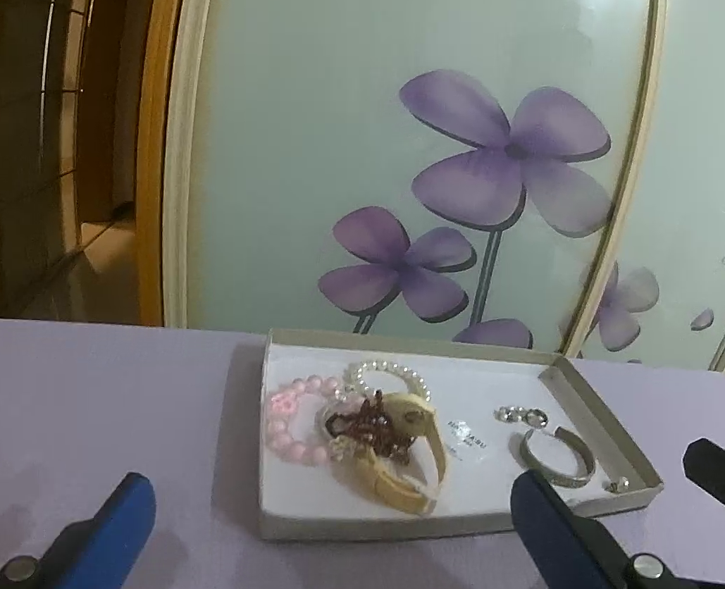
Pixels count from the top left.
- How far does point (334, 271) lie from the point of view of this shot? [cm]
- Approximately 74.1 centimeters.
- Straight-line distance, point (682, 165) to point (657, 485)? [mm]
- Approximately 869 millimeters.
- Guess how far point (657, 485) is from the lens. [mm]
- Approximately 255 millimeters.
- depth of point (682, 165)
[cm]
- Approximately 77.7 centimeters.
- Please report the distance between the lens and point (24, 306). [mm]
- Approximately 1630 millimeters.
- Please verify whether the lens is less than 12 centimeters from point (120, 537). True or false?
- True.
